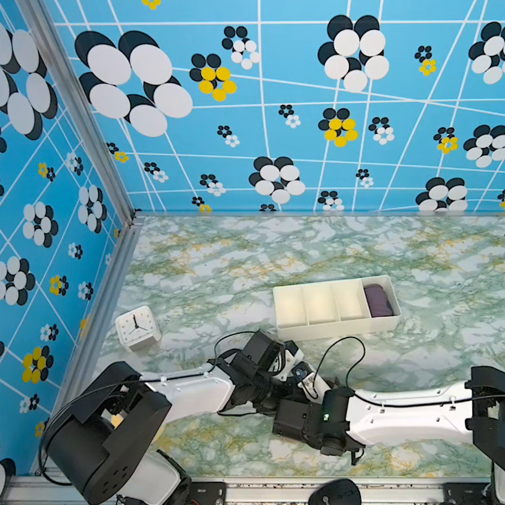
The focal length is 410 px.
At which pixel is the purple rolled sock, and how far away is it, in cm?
(378, 300), 97.0 cm
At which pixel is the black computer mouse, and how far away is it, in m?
(329, 501), 0.732 m
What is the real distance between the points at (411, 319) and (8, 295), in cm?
86.3
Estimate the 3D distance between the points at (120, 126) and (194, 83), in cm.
23.6
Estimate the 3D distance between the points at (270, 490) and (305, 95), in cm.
85.9
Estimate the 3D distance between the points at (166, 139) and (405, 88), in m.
0.619
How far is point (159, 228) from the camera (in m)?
1.195
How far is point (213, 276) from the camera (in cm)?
108.7
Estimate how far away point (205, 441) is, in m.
0.826
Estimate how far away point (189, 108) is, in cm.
100.3
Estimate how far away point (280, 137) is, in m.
1.071
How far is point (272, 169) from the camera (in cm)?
115.0
